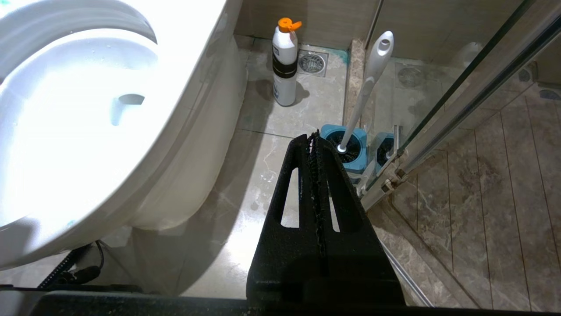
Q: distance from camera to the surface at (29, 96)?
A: 19.2 inches.
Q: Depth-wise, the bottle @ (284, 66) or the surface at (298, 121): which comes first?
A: The bottle @ (284, 66).
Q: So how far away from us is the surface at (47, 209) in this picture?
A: 12.2 inches.
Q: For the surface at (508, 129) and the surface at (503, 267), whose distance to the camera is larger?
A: The surface at (508, 129).
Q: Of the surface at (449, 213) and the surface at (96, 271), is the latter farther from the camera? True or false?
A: False.
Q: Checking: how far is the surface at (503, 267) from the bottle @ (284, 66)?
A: 27.0 inches.
